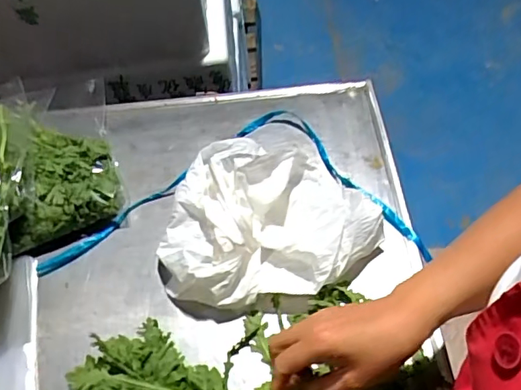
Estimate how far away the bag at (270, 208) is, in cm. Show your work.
Opposite edges: (163, 237), (383, 235)
Real span ~ 25.3 cm
Span in pixels = sqrt((383 - 163)**2 + (237 - 235)**2) = 220 px
Focal length ~ 530 px
Depth = focal length * real span / span in pixels = 530 * 25.3 / 220 = 61.0 cm
